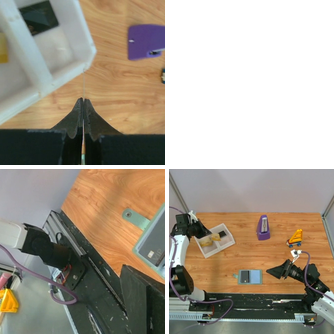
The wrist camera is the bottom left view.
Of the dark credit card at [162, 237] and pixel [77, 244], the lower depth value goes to the dark credit card at [162, 237].
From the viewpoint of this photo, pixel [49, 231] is 0.79 m away.
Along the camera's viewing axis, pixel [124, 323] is 0.38 m out.
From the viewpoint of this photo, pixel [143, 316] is 0.11 m away.
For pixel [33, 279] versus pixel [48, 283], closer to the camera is pixel [48, 283].
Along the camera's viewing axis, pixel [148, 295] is 0.10 m out.
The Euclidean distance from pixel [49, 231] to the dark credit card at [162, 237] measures 0.50 m.
